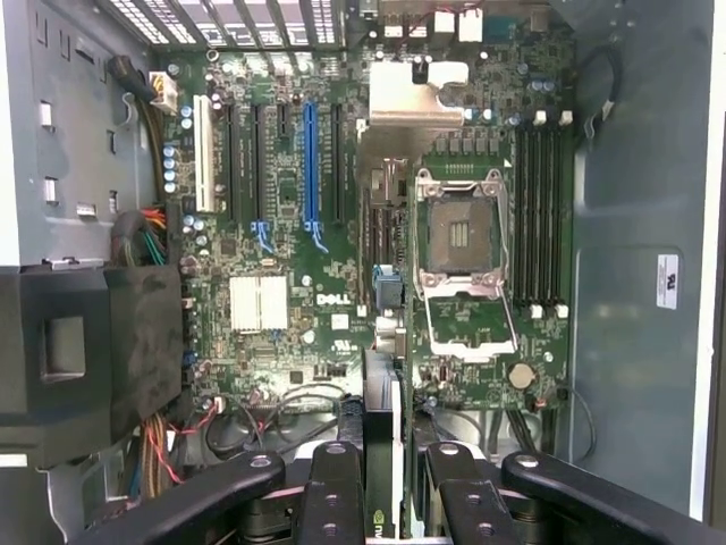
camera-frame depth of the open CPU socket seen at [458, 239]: 352 millimeters
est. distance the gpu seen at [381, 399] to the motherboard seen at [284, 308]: 223 millimeters
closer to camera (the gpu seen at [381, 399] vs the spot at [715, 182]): the gpu seen at [381, 399]
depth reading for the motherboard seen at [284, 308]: 351 millimeters
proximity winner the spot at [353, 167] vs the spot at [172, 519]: the spot at [172, 519]
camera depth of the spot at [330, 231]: 351 millimeters
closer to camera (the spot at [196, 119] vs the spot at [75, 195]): the spot at [75, 195]
